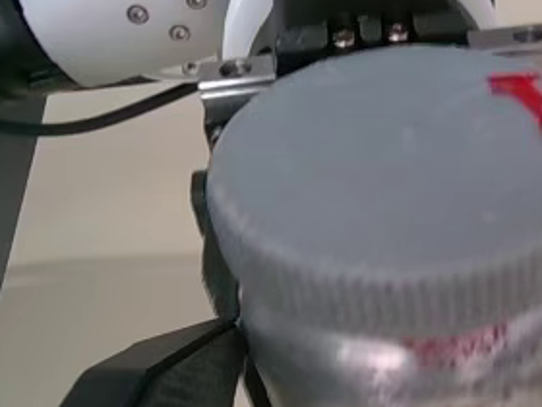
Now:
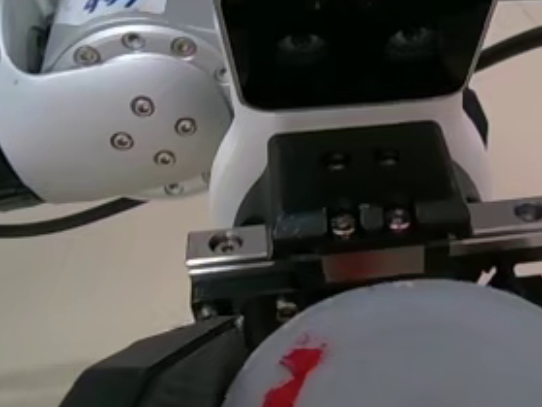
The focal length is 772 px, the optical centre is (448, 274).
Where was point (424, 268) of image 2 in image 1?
hidden
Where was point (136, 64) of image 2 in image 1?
out of view
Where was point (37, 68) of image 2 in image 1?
out of view
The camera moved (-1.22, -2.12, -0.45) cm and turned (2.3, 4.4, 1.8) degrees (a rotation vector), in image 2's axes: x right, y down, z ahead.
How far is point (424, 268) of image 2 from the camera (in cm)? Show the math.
In image 1: hidden, so can't triangulate
Depth by eye ≈ 14.3 cm
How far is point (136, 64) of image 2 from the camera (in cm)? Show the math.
In image 1: out of view, so can't triangulate
Depth by eye ≈ 19.5 cm
